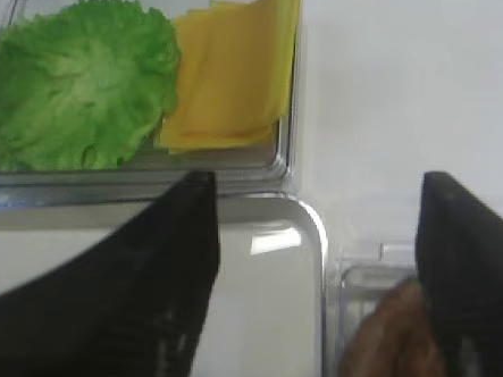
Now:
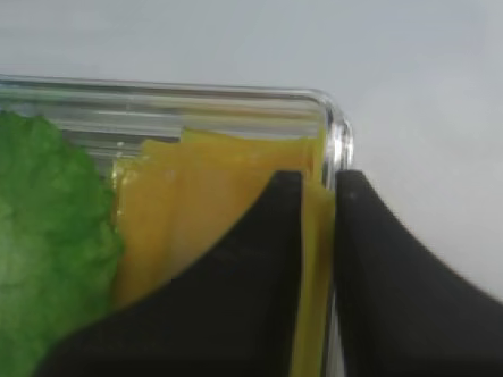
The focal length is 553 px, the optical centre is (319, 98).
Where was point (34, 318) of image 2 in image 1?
[129, 97]
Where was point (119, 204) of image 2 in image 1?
[177, 36]
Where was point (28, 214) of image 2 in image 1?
[122, 48]
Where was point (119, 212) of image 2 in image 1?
[177, 39]
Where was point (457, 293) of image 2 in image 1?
on the gripper
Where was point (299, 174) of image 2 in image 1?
on the gripper
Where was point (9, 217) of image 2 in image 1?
[110, 53]
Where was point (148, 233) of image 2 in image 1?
[194, 47]
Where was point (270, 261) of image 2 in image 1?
on the gripper
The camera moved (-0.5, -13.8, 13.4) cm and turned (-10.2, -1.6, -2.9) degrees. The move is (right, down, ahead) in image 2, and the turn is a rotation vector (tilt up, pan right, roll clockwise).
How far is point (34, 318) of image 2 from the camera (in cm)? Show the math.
In image 1: (129, 97)
Lens distortion: small
With the camera's turn undone = (129, 97) rotated by (10.2, 1.6, 2.9) degrees = (146, -11)
Shift in y = -11 - 318 = -329 px
Pixels from centre = -11 - 98 = -109 px
Depth = (focal length * move down - pixels from centre * move ahead) / shift = (553 * (-13.8) - (-109) * 13.4) / (-329) = (-7631.4 - (-1460.6)) / (-329) = -6170.8 / (-329) = 18.8 cm
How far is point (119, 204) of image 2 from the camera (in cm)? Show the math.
In image 1: (177, 36)
Lens distortion: small
With the camera's turn undone = (177, 36) rotated by (10.2, 1.6, 2.9) degrees = (194, -73)
Shift in y = -73 - 204 = -277 px
Pixels from centre = -73 - 98 = -171 px
Depth = (focal length * move down - pixels from centre * move ahead) / shift = (553 * (-13.8) - (-171) * 13.4) / (-277) = (-7631.4 - (-2291.4)) / (-277) = -5340 / (-277) = 19.3 cm
